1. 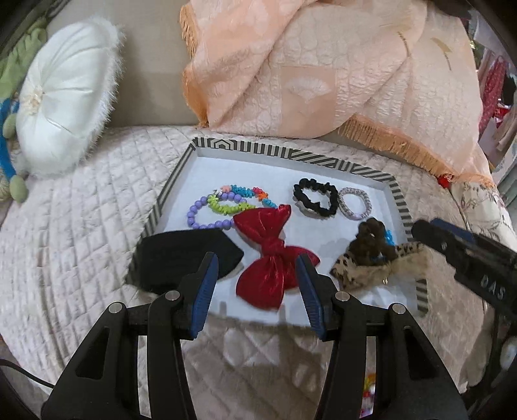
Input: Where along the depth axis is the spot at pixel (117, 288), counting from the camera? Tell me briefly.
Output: Approximately 174 millimetres.
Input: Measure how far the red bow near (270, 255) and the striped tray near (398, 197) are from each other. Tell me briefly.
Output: Just about 226 millimetres.
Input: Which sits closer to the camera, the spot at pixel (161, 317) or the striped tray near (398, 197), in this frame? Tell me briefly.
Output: The spot at pixel (161, 317) is nearer the lens.
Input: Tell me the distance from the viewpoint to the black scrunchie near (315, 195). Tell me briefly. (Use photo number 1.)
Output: Its depth is about 271 millimetres.
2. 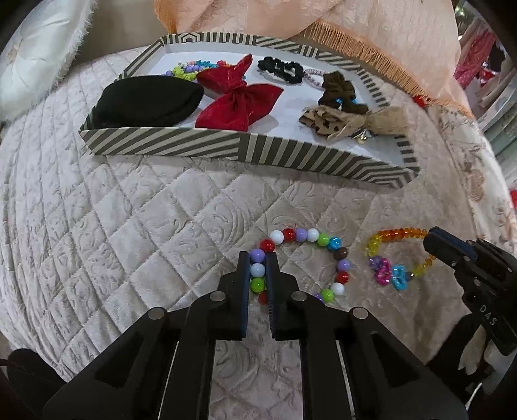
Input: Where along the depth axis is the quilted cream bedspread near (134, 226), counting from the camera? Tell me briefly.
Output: Estimated at 126 millimetres.
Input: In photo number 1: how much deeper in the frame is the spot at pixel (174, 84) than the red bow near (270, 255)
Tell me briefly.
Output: About 137 millimetres.
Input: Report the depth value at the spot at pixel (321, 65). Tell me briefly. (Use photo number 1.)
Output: 252 millimetres.
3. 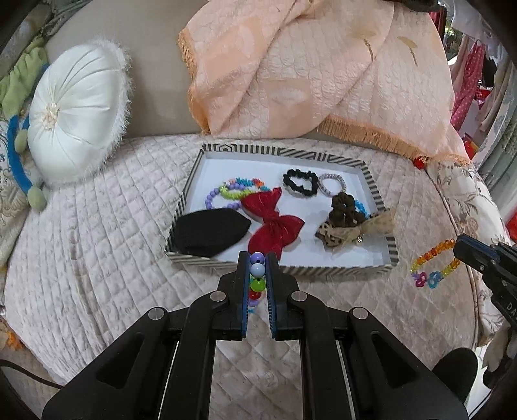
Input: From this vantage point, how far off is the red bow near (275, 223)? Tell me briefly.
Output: Somewhere near 275 millimetres.
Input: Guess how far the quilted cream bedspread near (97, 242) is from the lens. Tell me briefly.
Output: 261 millimetres from the camera.
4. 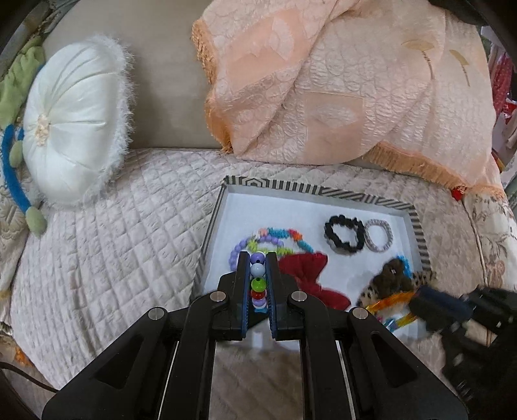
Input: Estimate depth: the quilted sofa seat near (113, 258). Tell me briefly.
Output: Close to 251 millimetres.
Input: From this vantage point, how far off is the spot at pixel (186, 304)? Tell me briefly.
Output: About 223 millimetres.
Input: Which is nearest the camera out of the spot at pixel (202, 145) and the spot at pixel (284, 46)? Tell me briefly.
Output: The nearer one is the spot at pixel (284, 46).
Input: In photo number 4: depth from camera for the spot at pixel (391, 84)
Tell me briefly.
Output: 218 millimetres.
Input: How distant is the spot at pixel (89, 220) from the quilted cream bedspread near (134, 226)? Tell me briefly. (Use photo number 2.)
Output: About 48 millimetres apart.
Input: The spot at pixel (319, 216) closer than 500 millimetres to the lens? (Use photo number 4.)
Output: Yes.
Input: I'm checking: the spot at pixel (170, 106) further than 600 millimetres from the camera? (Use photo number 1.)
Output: No.
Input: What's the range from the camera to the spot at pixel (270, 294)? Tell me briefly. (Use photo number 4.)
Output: Depth: 83 millimetres.
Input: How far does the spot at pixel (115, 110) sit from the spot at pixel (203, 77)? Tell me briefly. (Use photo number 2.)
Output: About 100 millimetres apart.
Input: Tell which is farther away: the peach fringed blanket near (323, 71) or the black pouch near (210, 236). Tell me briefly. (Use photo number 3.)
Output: The farther one is the peach fringed blanket.
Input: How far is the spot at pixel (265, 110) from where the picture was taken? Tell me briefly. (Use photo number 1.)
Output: It's 327 millimetres away.
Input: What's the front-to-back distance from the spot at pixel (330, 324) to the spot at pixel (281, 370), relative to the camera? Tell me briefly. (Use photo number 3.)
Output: Around 115 millimetres deeper.
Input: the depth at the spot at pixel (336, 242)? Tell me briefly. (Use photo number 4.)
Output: I'd estimate 253 millimetres.
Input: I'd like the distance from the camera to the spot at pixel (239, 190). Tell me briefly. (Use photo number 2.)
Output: The spot at pixel (239, 190) sits about 151 millimetres away.
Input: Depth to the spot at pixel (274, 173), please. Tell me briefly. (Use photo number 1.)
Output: That's 288 millimetres.
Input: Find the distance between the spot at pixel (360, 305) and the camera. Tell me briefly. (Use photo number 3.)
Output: That's 227 millimetres.
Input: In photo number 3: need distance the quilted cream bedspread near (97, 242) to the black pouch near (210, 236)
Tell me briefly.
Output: About 218 millimetres.
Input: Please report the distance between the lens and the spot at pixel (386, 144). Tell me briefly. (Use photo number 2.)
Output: The depth is 196 millimetres.
